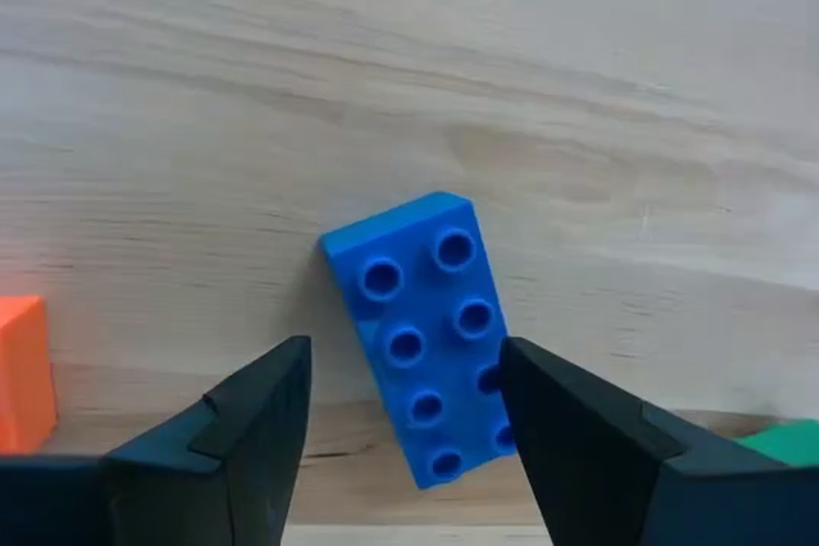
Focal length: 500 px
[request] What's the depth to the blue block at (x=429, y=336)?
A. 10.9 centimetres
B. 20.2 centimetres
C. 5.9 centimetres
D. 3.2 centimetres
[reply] A. 10.9 centimetres
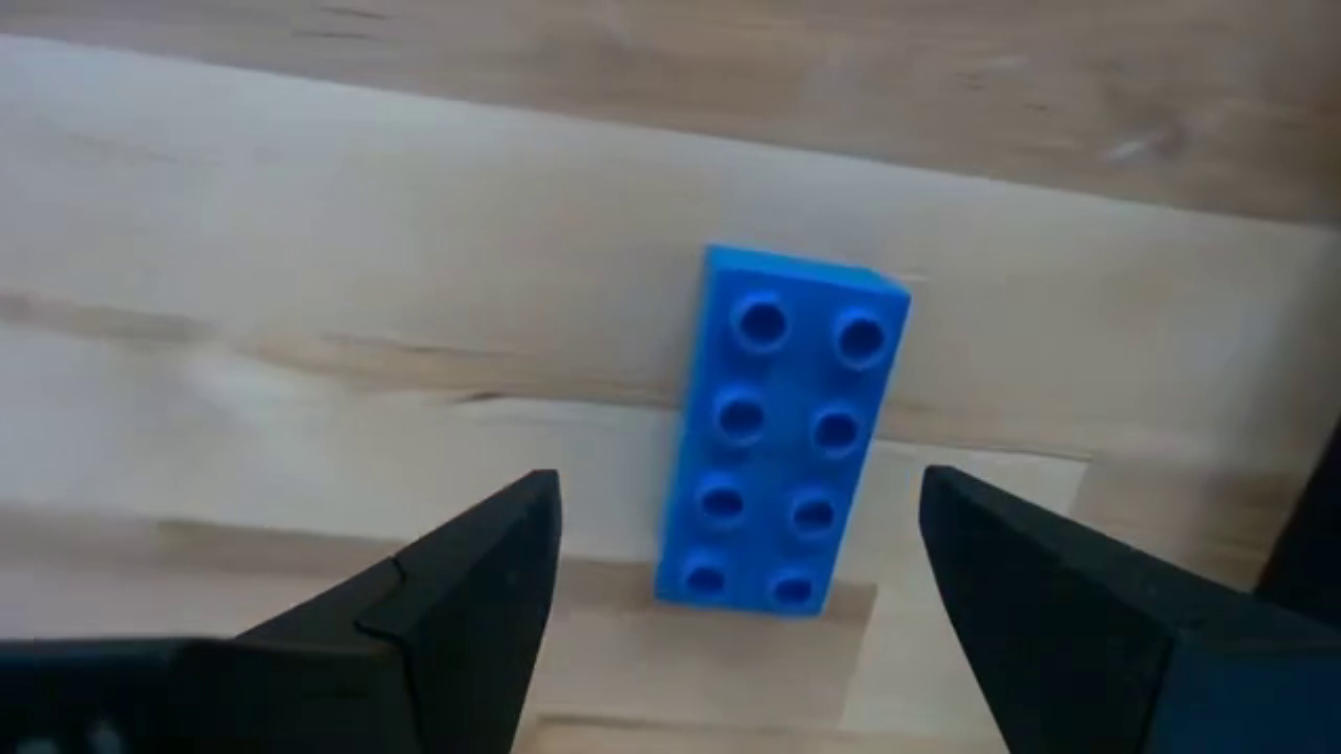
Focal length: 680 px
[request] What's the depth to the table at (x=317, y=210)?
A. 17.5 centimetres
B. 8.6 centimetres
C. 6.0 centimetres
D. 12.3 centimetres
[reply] D. 12.3 centimetres
